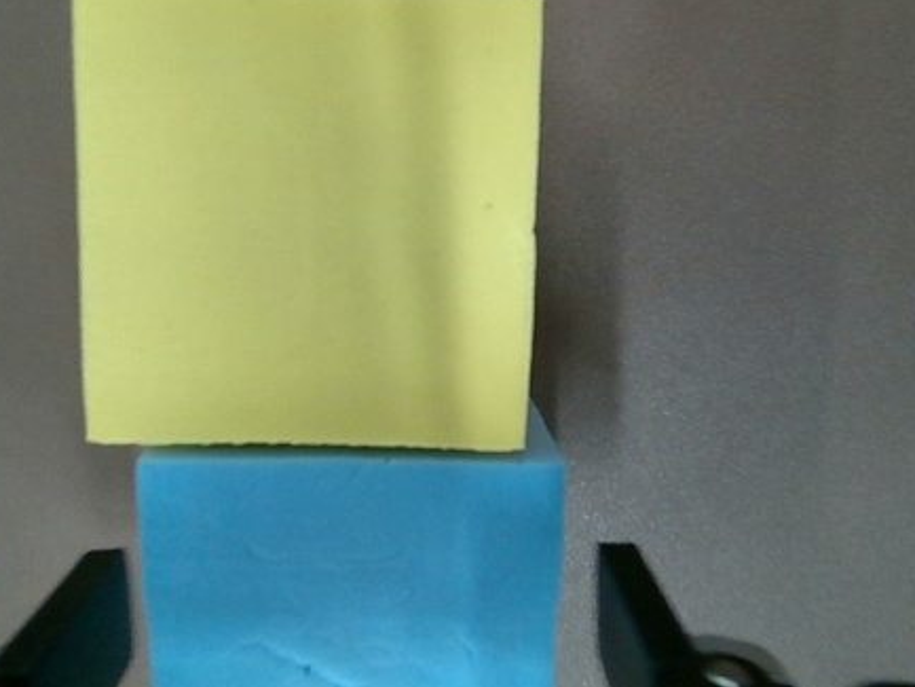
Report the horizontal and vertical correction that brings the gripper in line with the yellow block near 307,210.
0 centimetres left / 7 centimetres up.

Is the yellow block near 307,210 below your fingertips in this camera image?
No.

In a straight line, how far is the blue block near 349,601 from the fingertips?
About 5 centimetres.

